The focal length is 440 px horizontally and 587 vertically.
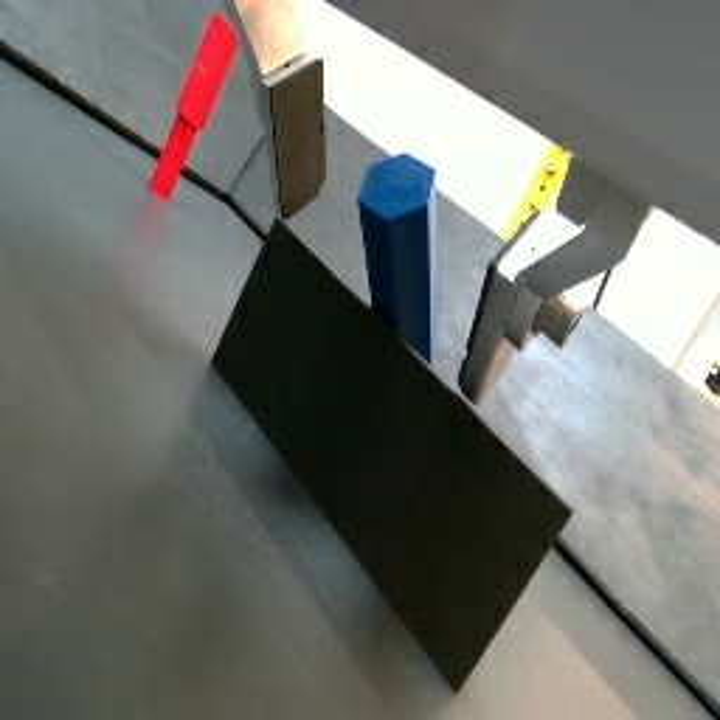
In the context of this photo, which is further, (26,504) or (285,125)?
(285,125)

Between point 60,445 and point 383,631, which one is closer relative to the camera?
point 60,445

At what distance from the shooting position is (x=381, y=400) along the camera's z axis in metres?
0.14

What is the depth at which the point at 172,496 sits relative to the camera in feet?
0.34

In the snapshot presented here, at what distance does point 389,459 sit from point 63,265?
119 mm

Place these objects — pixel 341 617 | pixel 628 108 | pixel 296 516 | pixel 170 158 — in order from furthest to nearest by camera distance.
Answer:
pixel 170 158, pixel 296 516, pixel 341 617, pixel 628 108

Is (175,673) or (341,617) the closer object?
(175,673)

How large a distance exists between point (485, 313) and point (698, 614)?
1.004 feet

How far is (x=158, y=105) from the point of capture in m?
0.41

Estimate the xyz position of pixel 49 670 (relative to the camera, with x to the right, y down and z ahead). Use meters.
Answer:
(-0.042, 0.032, 0.061)

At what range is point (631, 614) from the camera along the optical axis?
0.29m

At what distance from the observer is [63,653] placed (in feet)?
0.21

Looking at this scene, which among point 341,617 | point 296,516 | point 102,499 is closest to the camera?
point 102,499

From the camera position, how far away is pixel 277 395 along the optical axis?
154mm

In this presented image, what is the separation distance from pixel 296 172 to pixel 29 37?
11.38 inches

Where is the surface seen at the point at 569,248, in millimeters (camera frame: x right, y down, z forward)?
(45, -18, 91)

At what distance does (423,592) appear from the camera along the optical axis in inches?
4.92

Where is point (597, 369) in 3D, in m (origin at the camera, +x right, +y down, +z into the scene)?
(0.221, 0.005, 0.393)

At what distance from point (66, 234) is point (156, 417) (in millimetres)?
87

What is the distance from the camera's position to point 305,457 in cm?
14.7

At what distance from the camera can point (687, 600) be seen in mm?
299

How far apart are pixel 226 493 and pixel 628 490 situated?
333mm

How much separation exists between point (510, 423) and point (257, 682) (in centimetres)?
31.9
